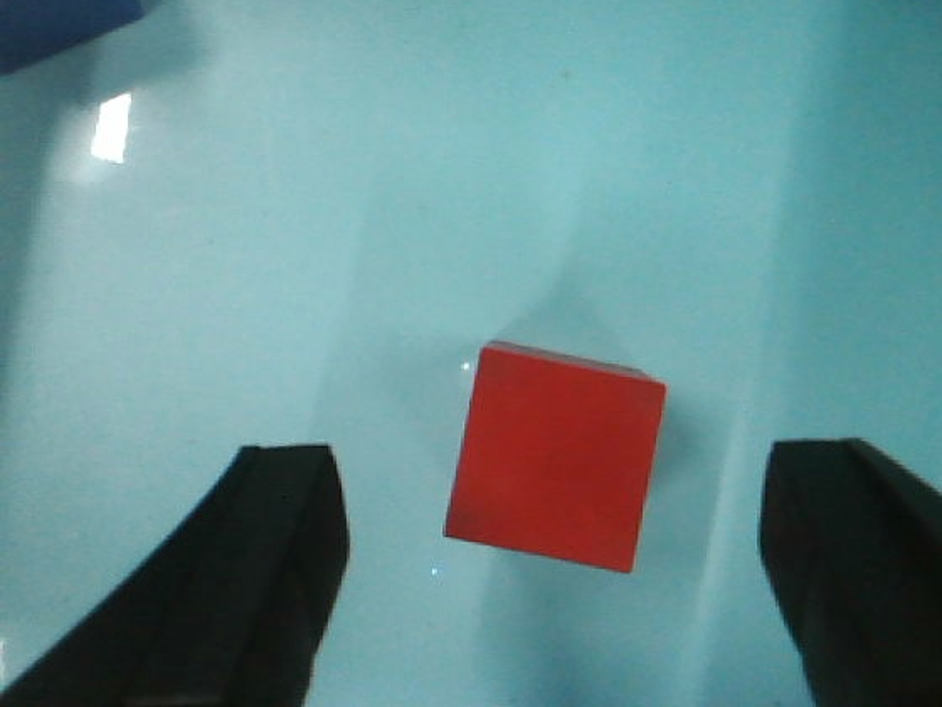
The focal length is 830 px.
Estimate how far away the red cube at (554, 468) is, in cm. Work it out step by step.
Actual size ≈ 3.6 cm
Endpoints: (537, 552), (577, 359)
Size in the image = √((577 − 537)² + (552 − 359)²) = 197 px
Depth = focal length × actual size ÷ size in the image = 830 × 3.6 ÷ 197 = 15.2 cm
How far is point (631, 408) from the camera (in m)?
0.15
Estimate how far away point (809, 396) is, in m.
0.19
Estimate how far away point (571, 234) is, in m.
0.20
